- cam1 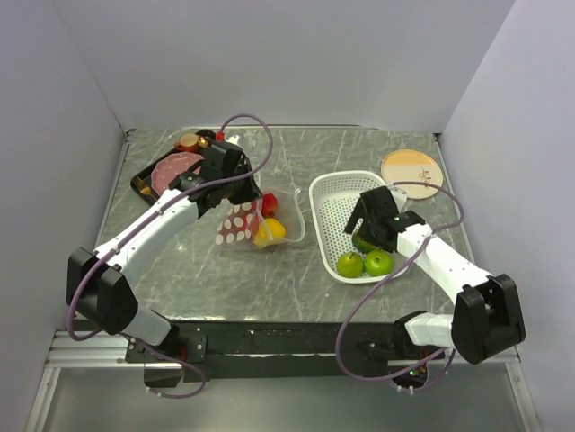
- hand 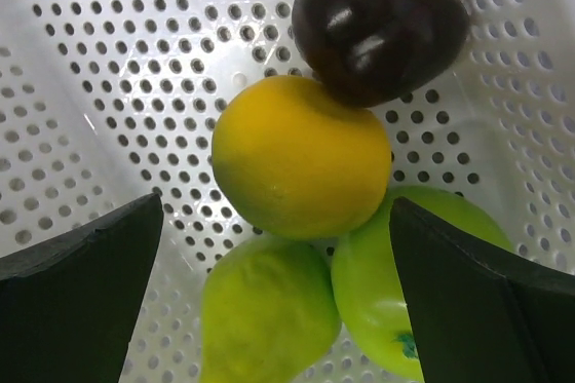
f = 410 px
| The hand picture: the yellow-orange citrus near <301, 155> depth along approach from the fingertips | 1 cm. |
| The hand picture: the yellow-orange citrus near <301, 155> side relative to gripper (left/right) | Right. |
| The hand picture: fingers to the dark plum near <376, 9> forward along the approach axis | 4 cm. |
